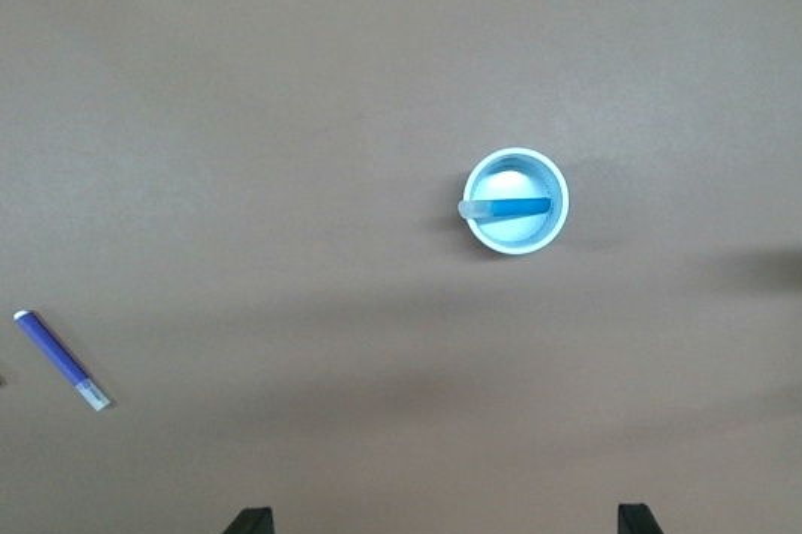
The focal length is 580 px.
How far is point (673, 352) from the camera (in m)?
0.616
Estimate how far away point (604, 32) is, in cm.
56.5
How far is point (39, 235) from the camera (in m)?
0.609
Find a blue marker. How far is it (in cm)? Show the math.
Position in the image: (27, 319)
Edge pixels: (20, 311), (105, 406)
Size in the image = √((105 − 20)² + (406 − 311)²) = 127 px
Actual size ≈ 13.2 cm
Distance from the camera = focal length × actual size / size in the image = 580 × 13.2 / 127 = 60.3 cm
